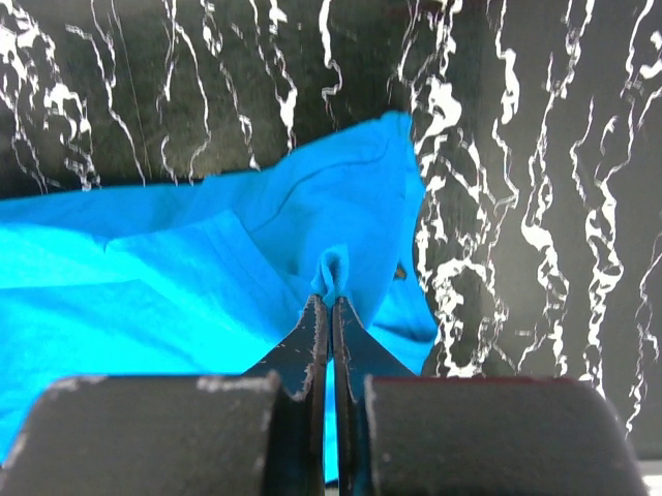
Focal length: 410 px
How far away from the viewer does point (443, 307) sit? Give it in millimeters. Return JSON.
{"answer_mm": 379}
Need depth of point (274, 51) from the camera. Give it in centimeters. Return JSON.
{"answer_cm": 32}
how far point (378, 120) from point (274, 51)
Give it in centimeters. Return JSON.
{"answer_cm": 10}
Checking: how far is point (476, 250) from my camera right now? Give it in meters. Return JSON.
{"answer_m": 0.36}
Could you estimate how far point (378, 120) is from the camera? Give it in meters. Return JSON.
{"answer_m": 0.33}
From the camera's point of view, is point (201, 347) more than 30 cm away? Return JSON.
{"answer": true}
